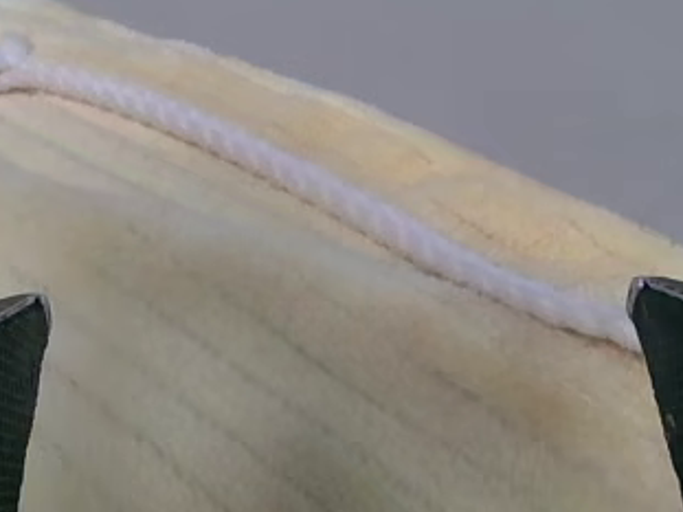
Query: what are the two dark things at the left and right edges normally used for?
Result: gripping and picking things up
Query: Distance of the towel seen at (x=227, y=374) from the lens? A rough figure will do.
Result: 175 millimeters.
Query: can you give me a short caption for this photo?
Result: white cord across pale, soft fabric
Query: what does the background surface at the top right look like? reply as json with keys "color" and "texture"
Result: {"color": "grey", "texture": "smooth and plain"}
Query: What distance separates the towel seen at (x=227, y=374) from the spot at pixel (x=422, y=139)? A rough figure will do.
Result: 88 millimeters.
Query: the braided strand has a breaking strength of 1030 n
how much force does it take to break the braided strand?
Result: 1030 n
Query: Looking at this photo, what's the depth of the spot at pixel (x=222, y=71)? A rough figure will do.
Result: 250 millimeters.
